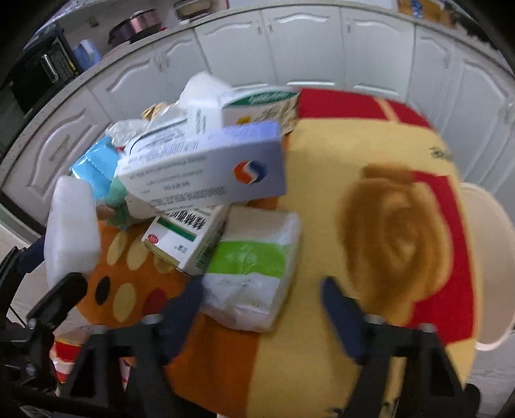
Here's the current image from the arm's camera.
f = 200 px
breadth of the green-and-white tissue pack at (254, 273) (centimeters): 4.9
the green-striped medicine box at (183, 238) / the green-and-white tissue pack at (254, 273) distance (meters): 0.053
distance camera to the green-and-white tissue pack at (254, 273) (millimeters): 108
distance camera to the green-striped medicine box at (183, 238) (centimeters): 12.4
